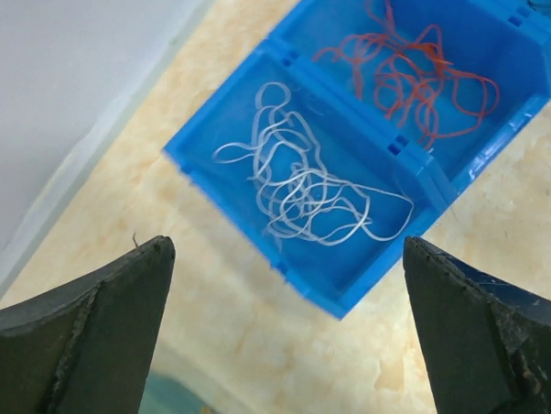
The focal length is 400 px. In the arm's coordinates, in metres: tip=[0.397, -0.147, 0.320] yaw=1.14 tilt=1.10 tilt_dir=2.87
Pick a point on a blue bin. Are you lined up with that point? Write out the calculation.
Blue bin: pixel (332, 272)
Going straight down, the gripper lands at: (365, 267)
Offset right in the picture ≈ -0.036 m
Offset up in the picture ≈ -0.007 m
Picture right, in the arm's axes = (cos(yaw), sin(yaw)) = (cos(1.14), sin(1.14)) = (0.418, 0.909)
Picture up, in the arm's axes = (-sin(yaw), cos(yaw)) = (-0.909, 0.418)
Move = offset right · picture right + offset up · picture up = -0.036 · (0.418, 0.909) + (-0.007) · (-0.909, 0.418) = (-0.009, -0.036) m
Target = tip + move = (0.397, -0.147) + (-0.009, -0.036) = (0.388, -0.183) m
Distance to move = √((-0.009)² + (-0.036)²) = 0.037 m
Lined up (within 0.02 m)? 0.037 ≥ 0.02, so no
